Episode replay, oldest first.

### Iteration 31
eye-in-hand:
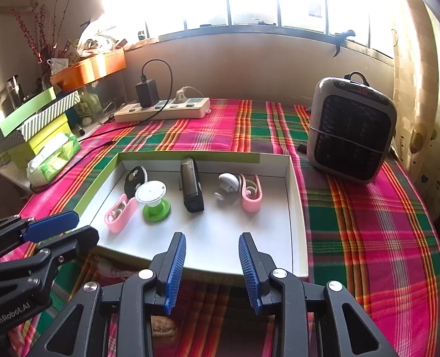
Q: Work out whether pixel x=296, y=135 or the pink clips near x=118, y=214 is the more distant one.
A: Pixel x=296, y=135

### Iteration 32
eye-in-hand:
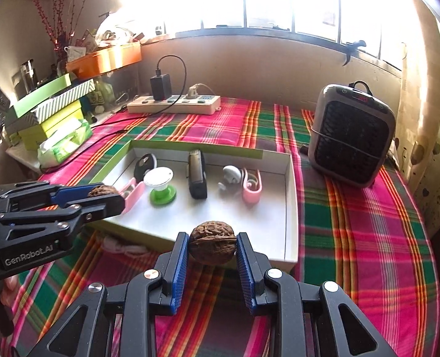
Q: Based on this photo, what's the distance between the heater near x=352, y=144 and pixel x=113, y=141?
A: 419 millimeters
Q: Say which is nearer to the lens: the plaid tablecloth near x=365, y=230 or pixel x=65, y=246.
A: Pixel x=65, y=246
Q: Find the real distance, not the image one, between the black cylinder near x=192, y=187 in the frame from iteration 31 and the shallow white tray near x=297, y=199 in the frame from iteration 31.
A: 106 millimeters
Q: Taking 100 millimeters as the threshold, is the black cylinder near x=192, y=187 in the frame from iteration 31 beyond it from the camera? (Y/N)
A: Y

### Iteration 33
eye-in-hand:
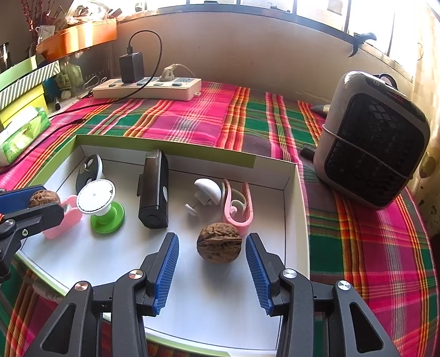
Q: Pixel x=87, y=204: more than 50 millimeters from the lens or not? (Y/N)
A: Y
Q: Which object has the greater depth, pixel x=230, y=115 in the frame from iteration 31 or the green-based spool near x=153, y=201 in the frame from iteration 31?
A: Pixel x=230, y=115 in the frame from iteration 31
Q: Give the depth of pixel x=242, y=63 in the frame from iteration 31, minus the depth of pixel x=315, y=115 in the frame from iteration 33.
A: 128 millimeters
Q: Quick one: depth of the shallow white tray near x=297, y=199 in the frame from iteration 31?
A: 173 millimeters
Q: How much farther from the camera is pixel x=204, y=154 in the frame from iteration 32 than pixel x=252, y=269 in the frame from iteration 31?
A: 178 millimeters
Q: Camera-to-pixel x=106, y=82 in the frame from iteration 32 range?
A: 464 millimeters
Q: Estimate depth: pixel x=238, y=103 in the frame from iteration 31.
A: 459 millimeters
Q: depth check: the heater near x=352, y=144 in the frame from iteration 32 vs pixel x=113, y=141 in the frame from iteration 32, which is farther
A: Pixel x=113, y=141 in the frame from iteration 32
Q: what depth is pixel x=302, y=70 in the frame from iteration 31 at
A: 435 millimeters
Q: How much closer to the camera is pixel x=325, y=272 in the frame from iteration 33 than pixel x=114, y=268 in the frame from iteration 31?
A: 20 millimeters
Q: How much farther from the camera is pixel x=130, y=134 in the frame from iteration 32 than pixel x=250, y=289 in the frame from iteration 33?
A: 249 millimeters
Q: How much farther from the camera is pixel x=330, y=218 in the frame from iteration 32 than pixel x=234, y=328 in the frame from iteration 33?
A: 105 millimeters
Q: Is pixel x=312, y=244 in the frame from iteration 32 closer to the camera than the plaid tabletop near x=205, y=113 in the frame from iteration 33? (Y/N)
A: Y
